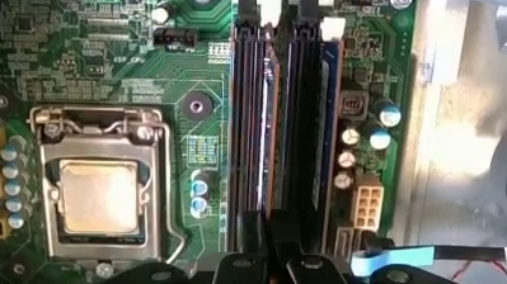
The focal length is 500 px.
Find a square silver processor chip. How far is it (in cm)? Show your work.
Pixel: (98, 189)
Edges: (61, 197), (137, 197)
Size in pixels = 137 - 61 = 76 px
Physical size ≈ 3.0 cm
Distance from the camera = focal length * physical size / size in pixels = 500 * 3.0 / 76 = 19.7 cm
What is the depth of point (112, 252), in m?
0.207
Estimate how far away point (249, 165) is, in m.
0.188
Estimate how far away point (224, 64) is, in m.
0.189
